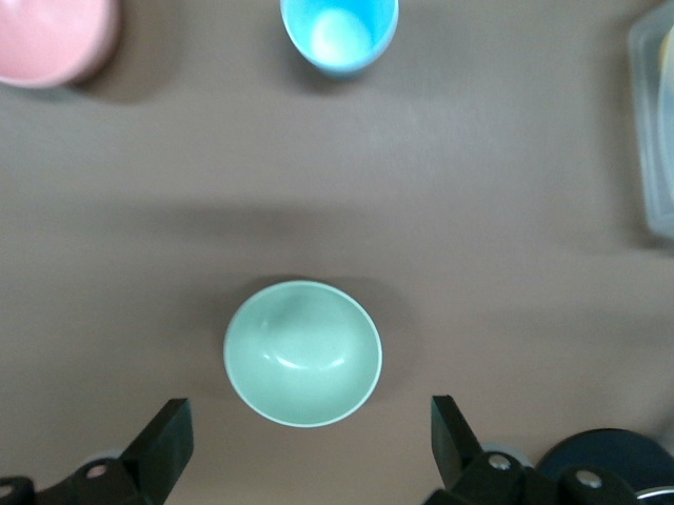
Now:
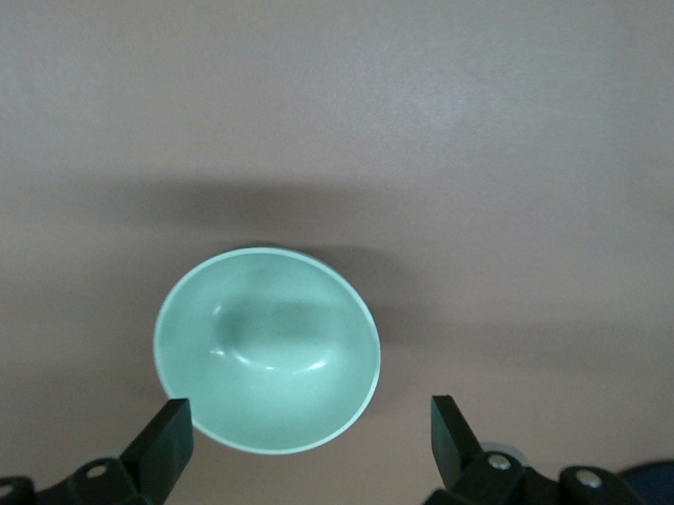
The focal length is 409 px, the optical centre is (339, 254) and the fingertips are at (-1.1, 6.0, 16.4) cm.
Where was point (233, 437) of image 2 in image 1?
[277, 415]
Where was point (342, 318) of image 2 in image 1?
[352, 327]
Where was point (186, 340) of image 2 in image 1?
[243, 347]
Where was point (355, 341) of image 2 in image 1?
[362, 345]
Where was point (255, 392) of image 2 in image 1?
[292, 385]
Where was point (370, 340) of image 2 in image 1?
[374, 344]
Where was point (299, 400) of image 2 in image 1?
[323, 390]
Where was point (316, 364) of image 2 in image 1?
[335, 364]
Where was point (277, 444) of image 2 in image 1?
[308, 420]
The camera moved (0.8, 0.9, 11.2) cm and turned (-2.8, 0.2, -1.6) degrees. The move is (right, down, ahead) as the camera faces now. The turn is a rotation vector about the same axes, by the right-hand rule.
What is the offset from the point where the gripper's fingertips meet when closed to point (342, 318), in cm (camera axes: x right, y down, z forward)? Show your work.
Match in image 1: (352, 327)
Lens distortion: small, but there's too little parallax to triangulate reliably
Depth by eye ≈ 27.5 cm
Right of the camera = (x - centre x) × depth / focal length = (342 - 339) × 27.5 / 409 = 0.2 cm
Down from the camera = (y - centre y) × depth / focal length = (318 - 254) × 27.5 / 409 = 4.3 cm
From the fingertips = (right, down, depth) - fingertips = (0.2, 4.3, 27.5) - (-1.1, 6.0, 16.4) = (1.3, -1.7, 11.1) cm
Would the fingertips close on that exact spot? no
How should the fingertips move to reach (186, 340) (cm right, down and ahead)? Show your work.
Match in image 1: (243, 347)
Lens distortion: small
Corrected for the turn = (243, 347) rotated by (2.8, -0.2, 1.6) degrees = (240, 324)
Parallax in x = 240 - 186 = 54 px
Pixels from centre = 240 - 339 = -99 px
Depth = (focal length × move right - pixels from centre × move ahead) / parallax = (409 × 0.8 - (-99) × 11.2) / 54 = (327.2 - (-1108.8)) / 54 = 1436 / 54 = 26.6 cm
Right of the camera = (x - centre x) × depth / focal length = (186 - 339) × 26.6 / 409 = -10.0 cm
Down from the camera = (y - centre y) × depth / focal length = (340 - 254) × 26.6 / 409 = 5.6 cm
From the fingertips = (right, down, depth) - fingertips = (-10.0, 5.6, 26.6) - (-1.1, 6.0, 16.4) = (-8.9, -0.4, 10.2) cm
Would the fingertips close on that exact spot? no
